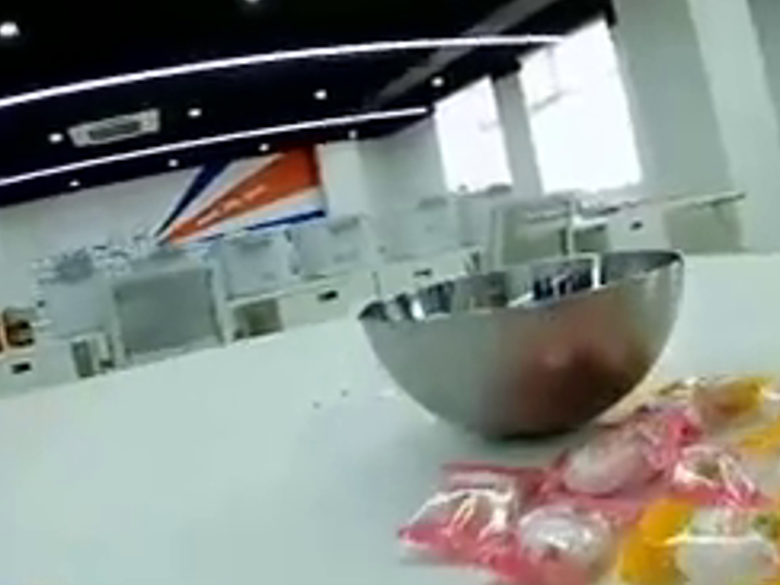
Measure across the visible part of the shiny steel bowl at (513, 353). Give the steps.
Actual size ≈ 15.1 cm
Edges: (391, 374), (668, 327)
Apparent size = √((668 − 391)² + (374 − 327)²) = 281 px
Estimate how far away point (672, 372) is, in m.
0.448
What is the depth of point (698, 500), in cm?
23.1
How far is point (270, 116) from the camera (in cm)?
595.8
